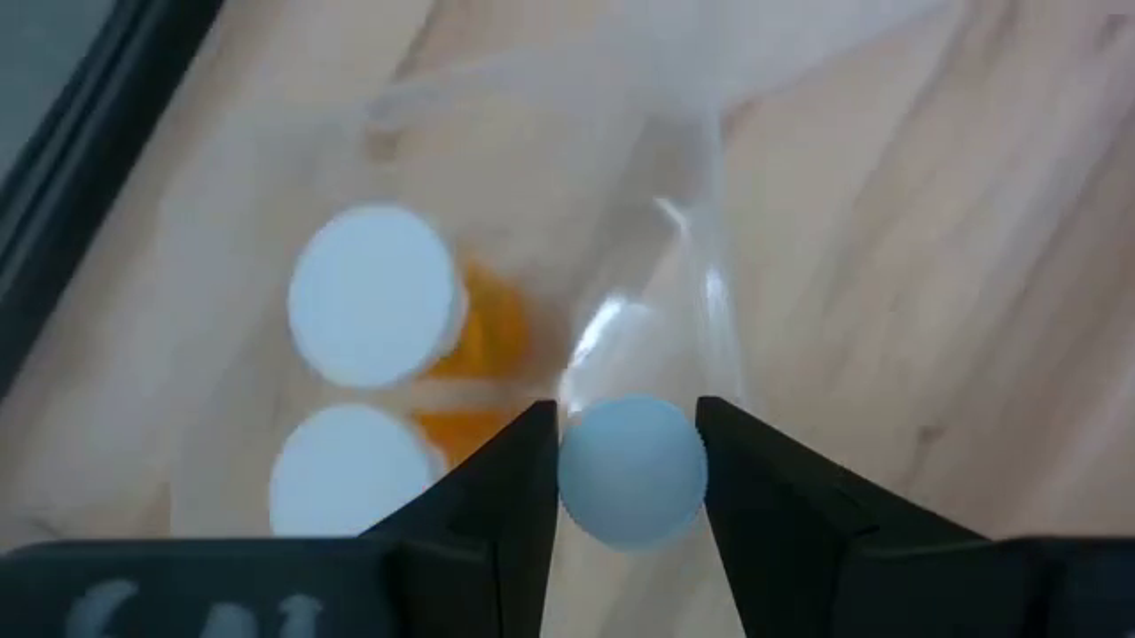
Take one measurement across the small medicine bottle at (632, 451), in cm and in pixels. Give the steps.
Real size ≈ 2.6 cm
Edges: (632, 396), (632, 550)
Size in the image = 550 - 396 = 154 px
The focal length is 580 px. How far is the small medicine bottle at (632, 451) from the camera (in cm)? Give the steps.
Depth = focal length · real size / size in the image = 580 · 2.6 / 154 = 9.8 cm
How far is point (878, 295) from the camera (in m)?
0.18
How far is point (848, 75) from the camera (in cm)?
18.9
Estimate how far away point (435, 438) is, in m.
0.14
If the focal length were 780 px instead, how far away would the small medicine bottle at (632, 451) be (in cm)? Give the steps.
Depth = focal length · real size / size in the image = 780 · 2.6 / 154 = 13.2 cm
